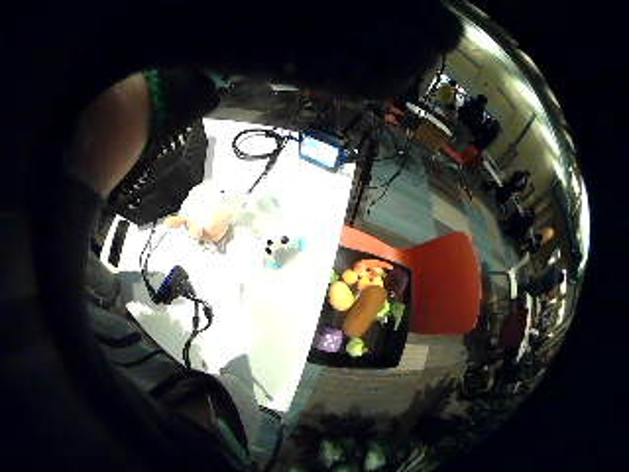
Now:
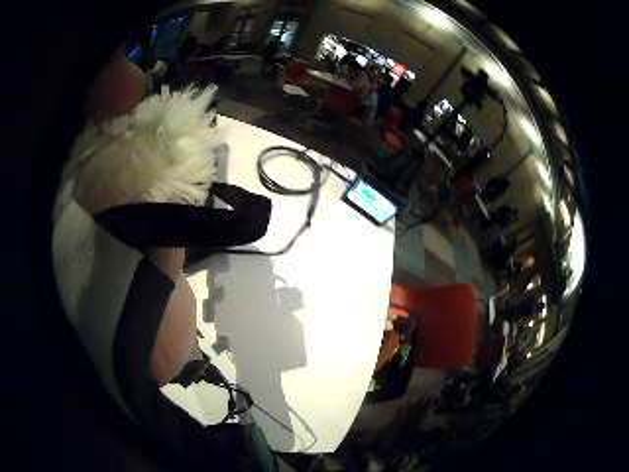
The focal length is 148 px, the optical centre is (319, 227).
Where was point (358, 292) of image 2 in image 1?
[307, 222]
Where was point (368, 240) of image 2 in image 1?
[321, 184]
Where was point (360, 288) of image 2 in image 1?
[309, 219]
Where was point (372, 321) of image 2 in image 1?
[322, 250]
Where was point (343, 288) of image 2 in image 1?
[291, 218]
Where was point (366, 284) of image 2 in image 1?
[316, 216]
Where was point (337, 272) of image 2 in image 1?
[287, 206]
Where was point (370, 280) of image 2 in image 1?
[320, 213]
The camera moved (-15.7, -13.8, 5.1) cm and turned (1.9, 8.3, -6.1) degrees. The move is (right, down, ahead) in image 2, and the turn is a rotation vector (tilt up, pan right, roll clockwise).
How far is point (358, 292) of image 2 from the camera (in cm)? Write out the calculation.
In image 1: (307, 222)
Lens distortion: small
Without the rotation = (307, 222) rotated by (-1.9, -8.3, 6.1) degrees = (285, 224)
Shift in x = 285 - 358 = -73 px
Pixels from centre = 285 - 319 = -34 px
Depth = (focal length · move right - pixels from centre · move ahead) / shift = (148 · (-15.7) - (-34) · 5.1) / (-73) = (-2323.6 - (-173.4)) / (-73) = -2150.2 / (-73) = 29.5 cm
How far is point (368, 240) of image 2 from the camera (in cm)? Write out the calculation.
In image 1: (321, 184)
Lens distortion: small
Without the rotation = (321, 184) rotated by (-1.9, -8.3, 6.1) degrees = (304, 188)
Shift in x = 304 - 368 = -64 px
Pixels from centre = 304 - 319 = -15 px
Depth = (focal length · move right - pixels from centre · move ahead) / shift = (148 · (-15.7) - (-15) · 5.1) / (-64) = (-2323.6 - (-76.5)) / (-64) = -2247.1 / (-64) = 35.1 cm
